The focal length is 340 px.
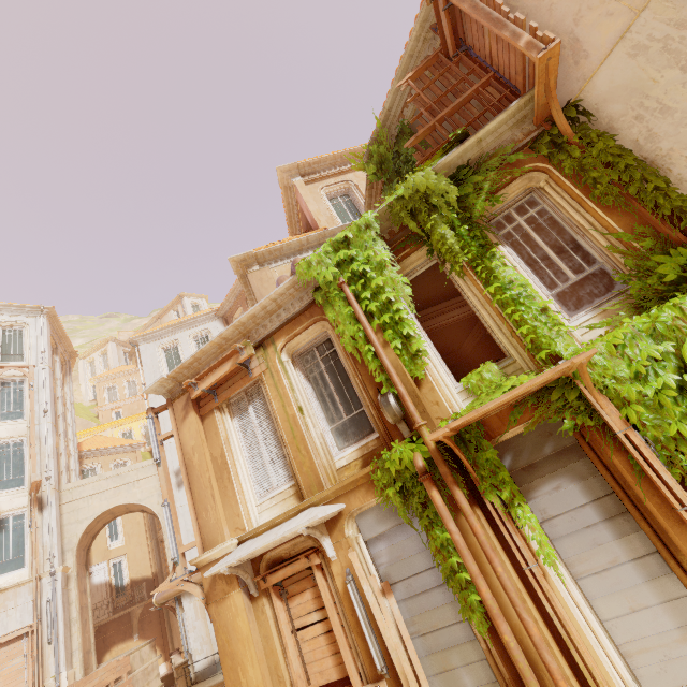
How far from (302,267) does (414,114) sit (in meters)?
5.77

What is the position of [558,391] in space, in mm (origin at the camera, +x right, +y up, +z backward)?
(3407, -756, -5438)

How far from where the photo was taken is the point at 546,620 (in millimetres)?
4984

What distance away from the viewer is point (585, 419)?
5281mm

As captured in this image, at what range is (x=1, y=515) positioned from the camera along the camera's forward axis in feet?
54.5

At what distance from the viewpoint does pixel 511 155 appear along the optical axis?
666 cm

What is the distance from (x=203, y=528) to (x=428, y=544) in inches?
205

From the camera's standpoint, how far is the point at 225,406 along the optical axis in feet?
29.5

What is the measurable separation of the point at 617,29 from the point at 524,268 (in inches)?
155

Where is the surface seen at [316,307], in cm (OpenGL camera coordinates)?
(-65, 86, -820)

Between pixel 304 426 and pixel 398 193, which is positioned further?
pixel 304 426

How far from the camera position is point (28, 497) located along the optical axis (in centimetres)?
1747

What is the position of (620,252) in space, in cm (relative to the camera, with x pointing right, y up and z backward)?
(456, 149, -564)

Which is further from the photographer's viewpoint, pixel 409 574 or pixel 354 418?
pixel 354 418

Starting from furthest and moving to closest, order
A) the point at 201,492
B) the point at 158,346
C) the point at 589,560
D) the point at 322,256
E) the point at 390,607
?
1. the point at 158,346
2. the point at 201,492
3. the point at 322,256
4. the point at 390,607
5. the point at 589,560

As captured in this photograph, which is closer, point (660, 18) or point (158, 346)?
point (660, 18)

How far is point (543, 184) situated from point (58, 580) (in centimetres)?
2423

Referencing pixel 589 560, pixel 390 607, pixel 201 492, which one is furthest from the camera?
pixel 201 492

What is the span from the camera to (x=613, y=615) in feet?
16.0

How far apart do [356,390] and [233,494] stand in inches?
152

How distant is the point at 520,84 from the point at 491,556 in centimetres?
846

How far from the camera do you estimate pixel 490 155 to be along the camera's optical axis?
6910mm

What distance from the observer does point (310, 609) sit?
22.1ft
